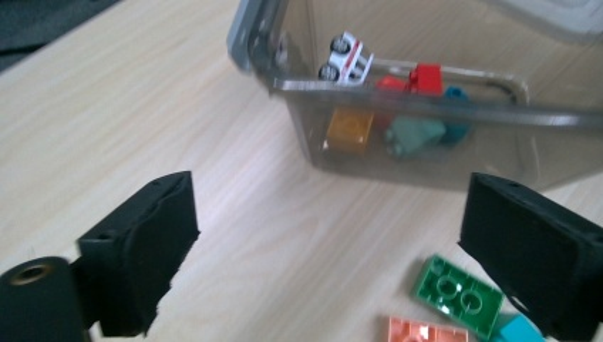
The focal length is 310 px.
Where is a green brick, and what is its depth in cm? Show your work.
Location: (458, 295)
Edge pixels: (447, 315), (471, 275)
Apparent size = sqrt((471 - 447)^2 + (315 - 275)^2) = 47 px
Physical size ≈ 3.2 cm
Depth = focal length * physical size / apparent size = 310 * 3.2 / 47 = 21.1 cm
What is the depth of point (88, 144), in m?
0.293
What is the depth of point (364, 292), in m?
0.225
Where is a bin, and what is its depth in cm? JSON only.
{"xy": [427, 118], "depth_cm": 13.8}
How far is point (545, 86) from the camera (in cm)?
28.8
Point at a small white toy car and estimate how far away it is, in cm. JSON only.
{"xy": [346, 56], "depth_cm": 25.8}
